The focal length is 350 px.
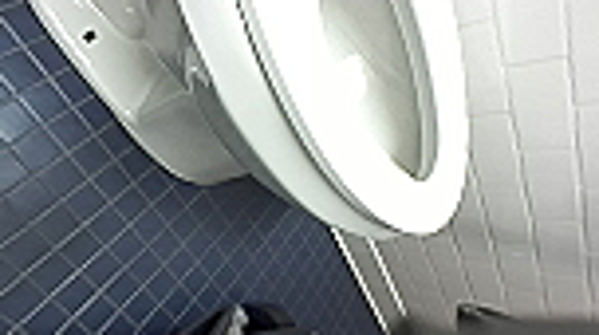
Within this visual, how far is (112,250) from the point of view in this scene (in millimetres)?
547

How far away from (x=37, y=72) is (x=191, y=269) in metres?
0.40

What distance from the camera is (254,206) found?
2.493ft

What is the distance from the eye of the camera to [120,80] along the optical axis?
1.829ft

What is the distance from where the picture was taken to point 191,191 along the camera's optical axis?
654mm

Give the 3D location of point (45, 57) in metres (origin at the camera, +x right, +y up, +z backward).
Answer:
(-0.370, 0.161, -0.505)

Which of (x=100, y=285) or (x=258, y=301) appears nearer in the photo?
(x=100, y=285)

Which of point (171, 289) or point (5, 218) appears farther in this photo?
point (171, 289)

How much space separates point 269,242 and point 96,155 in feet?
1.30

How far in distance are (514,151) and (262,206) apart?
48.7 centimetres

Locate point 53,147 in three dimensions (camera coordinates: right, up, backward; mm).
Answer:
(-360, 29, -502)

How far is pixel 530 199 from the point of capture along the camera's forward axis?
50.0 cm

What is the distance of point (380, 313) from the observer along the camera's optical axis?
38.24 inches

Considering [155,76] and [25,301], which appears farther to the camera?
[155,76]

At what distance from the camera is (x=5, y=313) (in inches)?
17.59

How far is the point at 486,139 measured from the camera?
0.49 meters

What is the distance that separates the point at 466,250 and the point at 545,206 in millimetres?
168
